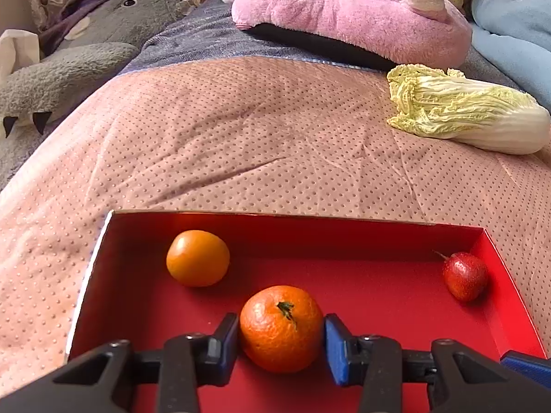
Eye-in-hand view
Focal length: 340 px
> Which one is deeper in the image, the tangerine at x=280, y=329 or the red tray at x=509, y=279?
The red tray
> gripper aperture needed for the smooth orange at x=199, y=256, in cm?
3.3 cm
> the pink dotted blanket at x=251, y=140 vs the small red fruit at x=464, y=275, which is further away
The pink dotted blanket
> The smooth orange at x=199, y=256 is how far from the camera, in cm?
16.9 cm
